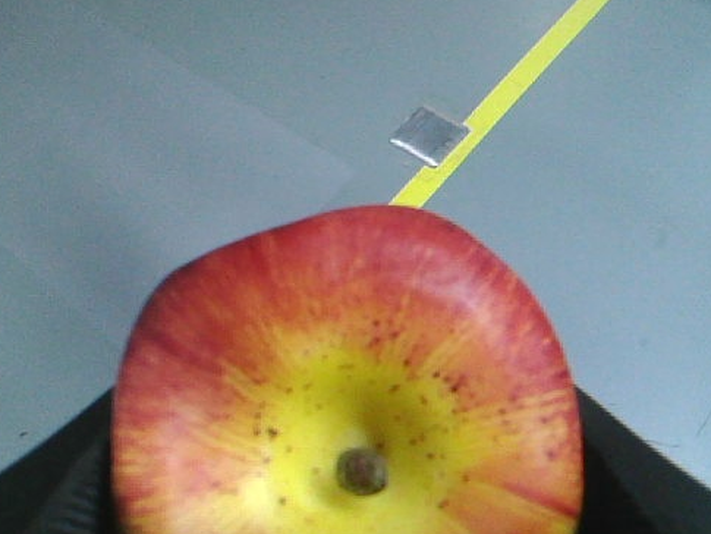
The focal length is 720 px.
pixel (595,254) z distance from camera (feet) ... 4
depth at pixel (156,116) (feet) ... 5
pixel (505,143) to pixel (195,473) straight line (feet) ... 4
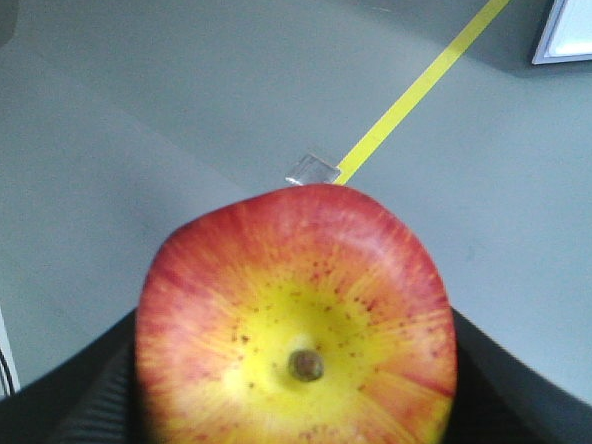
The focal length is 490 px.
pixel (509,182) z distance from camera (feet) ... 4
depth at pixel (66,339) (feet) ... 4
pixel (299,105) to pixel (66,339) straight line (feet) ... 3
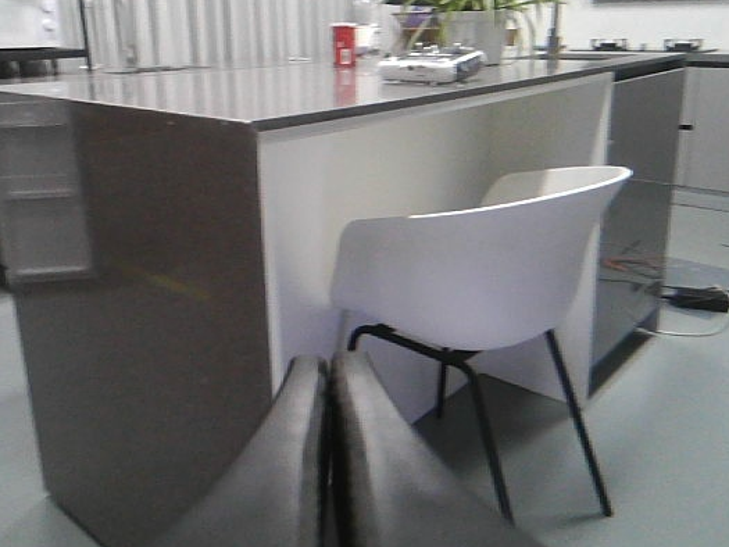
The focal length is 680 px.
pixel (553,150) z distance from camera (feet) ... 6
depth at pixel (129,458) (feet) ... 4
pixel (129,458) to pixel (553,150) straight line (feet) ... 4
